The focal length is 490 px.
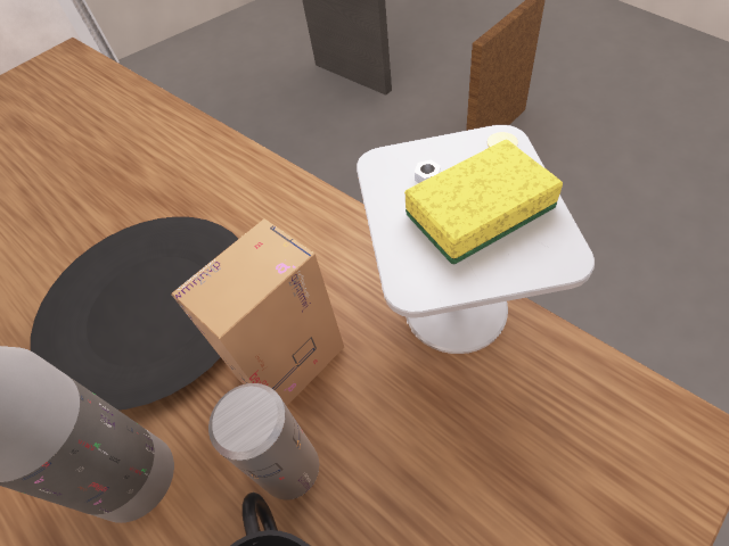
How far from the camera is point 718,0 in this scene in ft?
6.803

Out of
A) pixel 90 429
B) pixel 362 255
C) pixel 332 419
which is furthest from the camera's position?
pixel 362 255

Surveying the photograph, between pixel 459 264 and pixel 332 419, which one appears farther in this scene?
pixel 332 419

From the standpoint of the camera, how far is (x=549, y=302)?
1.474 metres

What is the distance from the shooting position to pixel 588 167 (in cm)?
178.0

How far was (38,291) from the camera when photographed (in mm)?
593

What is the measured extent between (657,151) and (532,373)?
5.570 ft

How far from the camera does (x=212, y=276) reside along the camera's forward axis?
0.372 metres

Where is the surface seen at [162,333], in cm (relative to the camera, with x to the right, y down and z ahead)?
(-22.1, 6.6, 53.2)

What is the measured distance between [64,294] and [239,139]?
318 millimetres

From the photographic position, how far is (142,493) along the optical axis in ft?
1.334

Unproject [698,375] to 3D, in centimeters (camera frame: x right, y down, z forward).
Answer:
(88.7, 27.4, 129.5)

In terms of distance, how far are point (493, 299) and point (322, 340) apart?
0.183 meters

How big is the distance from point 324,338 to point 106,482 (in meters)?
0.204

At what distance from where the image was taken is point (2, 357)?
289 mm

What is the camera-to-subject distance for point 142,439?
0.406 m

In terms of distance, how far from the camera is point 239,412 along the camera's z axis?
0.332 meters

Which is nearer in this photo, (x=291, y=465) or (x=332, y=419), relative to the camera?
(x=291, y=465)

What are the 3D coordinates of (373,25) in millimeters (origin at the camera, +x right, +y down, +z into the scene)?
(34, -986, 1941)

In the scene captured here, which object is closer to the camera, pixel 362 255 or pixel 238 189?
pixel 362 255

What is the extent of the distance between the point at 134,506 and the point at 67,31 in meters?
0.961

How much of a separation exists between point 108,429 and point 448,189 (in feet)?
1.005

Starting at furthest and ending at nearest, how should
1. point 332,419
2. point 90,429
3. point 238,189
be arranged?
point 238,189
point 332,419
point 90,429
